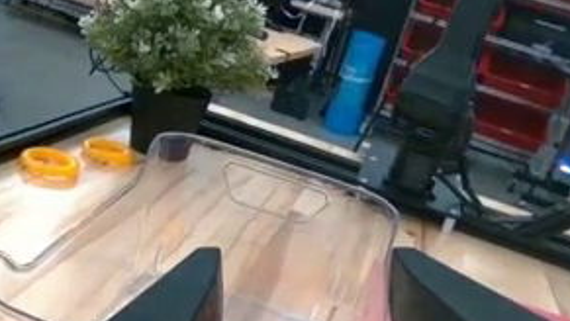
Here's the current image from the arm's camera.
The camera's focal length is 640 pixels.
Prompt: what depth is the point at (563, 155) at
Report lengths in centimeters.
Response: In this image, the depth of the point at (563, 155) is roughly 360.8 centimeters.

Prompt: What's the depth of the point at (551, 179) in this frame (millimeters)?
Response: The point at (551, 179) appears at a camera distance of 3630 millimeters.

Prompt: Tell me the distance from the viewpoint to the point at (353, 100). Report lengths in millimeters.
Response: Along the camera's viewing axis, the point at (353, 100) is 3672 millimeters out.

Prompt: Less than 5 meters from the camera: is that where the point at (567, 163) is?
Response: yes

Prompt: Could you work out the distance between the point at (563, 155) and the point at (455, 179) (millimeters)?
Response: The segment joining the point at (563, 155) and the point at (455, 179) has a length of 3095 millimeters.

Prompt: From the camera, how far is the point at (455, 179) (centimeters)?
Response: From the lens, the point at (455, 179) is about 81.3 centimeters away.

